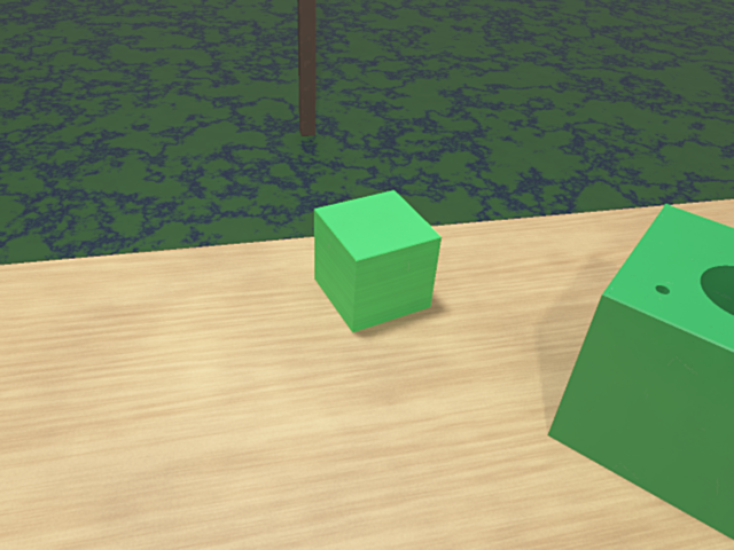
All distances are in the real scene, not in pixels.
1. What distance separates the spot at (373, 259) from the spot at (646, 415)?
~121 millimeters
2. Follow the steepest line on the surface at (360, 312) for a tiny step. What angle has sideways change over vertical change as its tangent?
~0°
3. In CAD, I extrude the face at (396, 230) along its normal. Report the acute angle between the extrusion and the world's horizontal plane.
~90°
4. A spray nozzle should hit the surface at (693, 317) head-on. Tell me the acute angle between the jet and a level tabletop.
~90°
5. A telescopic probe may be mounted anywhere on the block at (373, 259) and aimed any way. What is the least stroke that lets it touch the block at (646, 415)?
~77 millimeters
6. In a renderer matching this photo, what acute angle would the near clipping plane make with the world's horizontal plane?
~51°
